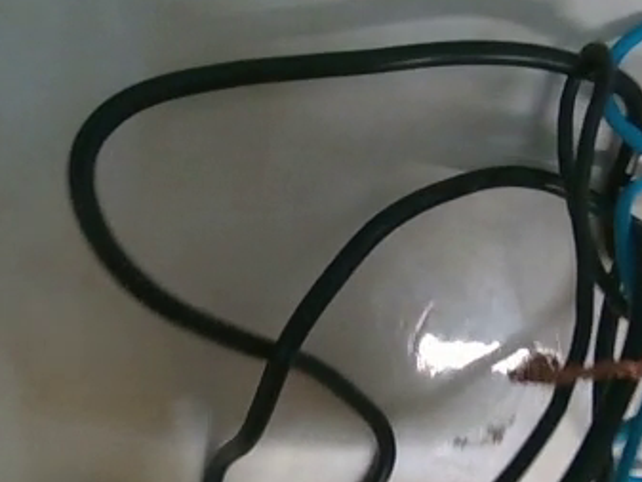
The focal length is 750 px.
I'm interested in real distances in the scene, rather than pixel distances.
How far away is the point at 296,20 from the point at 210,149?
1.7 centimetres

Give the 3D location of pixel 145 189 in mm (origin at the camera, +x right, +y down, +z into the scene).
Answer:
(-20, -6, 86)

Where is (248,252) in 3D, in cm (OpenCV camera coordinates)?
(-0.9, 0.1, 9.2)

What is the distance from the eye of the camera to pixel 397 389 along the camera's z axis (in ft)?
0.341

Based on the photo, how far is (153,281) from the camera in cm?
9.0

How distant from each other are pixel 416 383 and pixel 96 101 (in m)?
0.056

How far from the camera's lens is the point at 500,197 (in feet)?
0.319

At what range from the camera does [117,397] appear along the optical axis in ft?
0.310

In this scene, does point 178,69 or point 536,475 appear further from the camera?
point 536,475

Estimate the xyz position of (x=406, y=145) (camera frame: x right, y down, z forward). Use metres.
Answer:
(0.010, -0.011, 0.092)

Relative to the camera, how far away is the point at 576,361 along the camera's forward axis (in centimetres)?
10.6

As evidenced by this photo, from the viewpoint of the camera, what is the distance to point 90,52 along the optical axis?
8.0cm

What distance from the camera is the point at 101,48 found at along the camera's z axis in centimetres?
8.0

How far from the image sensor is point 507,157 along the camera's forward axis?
95mm

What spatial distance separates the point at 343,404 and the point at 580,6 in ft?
0.193

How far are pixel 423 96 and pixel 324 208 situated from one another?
1.8cm

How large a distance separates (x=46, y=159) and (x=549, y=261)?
0.215 feet

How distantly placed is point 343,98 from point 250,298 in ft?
0.089

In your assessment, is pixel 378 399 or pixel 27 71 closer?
pixel 27 71

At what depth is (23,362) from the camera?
0.090 meters
